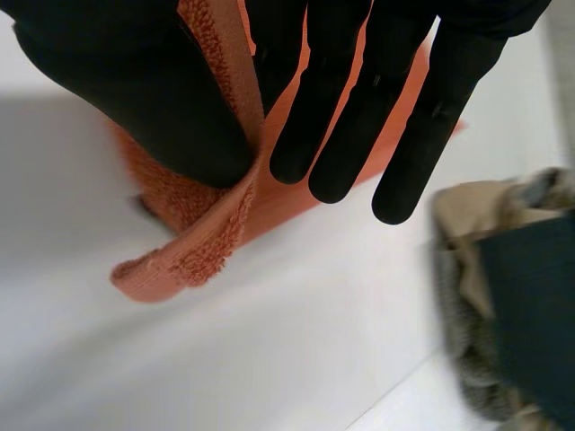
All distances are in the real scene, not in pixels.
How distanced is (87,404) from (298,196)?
0.162 m

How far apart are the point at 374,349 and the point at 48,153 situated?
24.9 cm

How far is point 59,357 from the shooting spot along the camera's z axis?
0.155 metres

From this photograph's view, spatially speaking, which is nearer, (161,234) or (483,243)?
(161,234)

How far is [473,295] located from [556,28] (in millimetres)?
523

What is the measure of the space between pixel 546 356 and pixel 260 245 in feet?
0.697

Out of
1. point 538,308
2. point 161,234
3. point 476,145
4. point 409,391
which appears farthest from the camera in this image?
point 476,145

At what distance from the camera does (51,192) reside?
158 millimetres

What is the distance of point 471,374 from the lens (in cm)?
30.6

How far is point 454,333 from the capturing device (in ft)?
1.032

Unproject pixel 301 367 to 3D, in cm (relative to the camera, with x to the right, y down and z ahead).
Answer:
(1.1, 10.2, 23.1)

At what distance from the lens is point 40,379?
0.150 meters

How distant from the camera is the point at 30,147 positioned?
0.155 meters

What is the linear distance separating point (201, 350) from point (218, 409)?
0.035 meters

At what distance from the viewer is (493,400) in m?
0.326

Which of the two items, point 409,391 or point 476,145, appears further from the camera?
point 476,145

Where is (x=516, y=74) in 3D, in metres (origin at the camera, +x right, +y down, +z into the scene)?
(0.321, -0.191, 0.485)

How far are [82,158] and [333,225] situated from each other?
0.538 ft

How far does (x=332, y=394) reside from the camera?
9.65 inches

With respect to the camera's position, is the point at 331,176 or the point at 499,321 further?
the point at 499,321

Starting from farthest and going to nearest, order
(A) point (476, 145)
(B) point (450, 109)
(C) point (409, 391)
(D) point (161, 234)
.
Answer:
(A) point (476, 145) → (C) point (409, 391) → (D) point (161, 234) → (B) point (450, 109)

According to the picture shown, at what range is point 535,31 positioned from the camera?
1.804 feet

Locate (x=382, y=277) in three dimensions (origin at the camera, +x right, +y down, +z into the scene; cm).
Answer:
(7.9, 5.3, 28.5)
